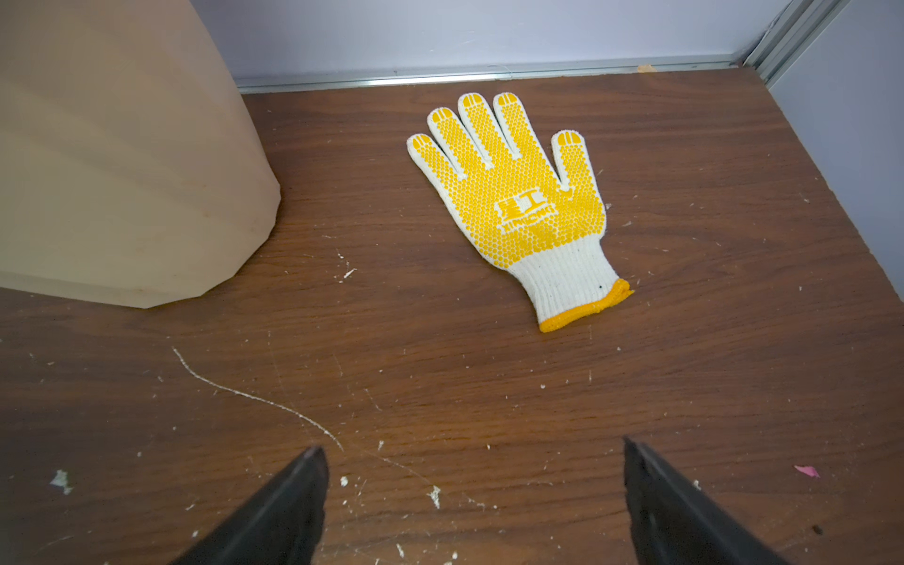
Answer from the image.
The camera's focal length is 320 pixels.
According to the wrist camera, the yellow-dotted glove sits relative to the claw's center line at 0.7 inches up.
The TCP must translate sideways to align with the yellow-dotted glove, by 2.0 inches right.
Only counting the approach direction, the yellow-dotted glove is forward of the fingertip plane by 7.7 inches.
